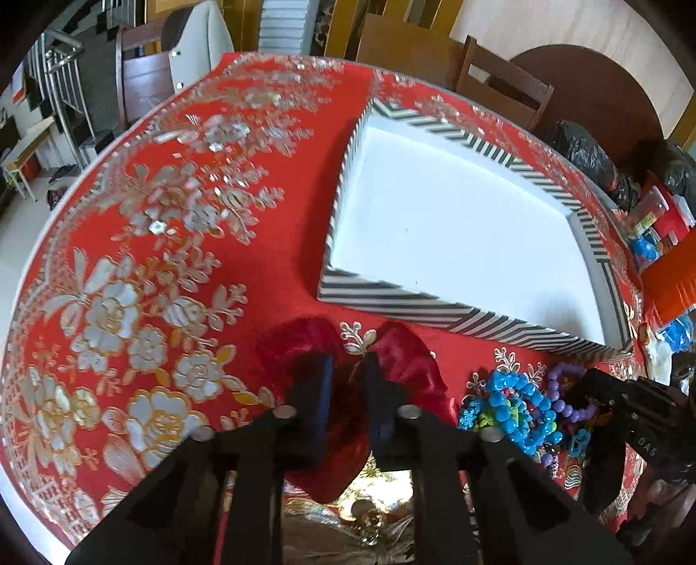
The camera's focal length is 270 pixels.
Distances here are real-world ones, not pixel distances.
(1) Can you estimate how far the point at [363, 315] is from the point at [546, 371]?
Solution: Roughly 158 millimetres
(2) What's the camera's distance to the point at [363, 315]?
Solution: Roughly 156 millimetres
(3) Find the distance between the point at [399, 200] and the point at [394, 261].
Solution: Roughly 64 millimetres
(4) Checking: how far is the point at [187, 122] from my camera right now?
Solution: Roughly 222 millimetres
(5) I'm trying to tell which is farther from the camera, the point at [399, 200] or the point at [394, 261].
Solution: The point at [399, 200]
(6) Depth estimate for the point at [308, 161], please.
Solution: Roughly 214 millimetres
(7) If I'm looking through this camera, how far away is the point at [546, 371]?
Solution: Roughly 165 millimetres
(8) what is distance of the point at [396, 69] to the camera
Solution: Roughly 702 millimetres
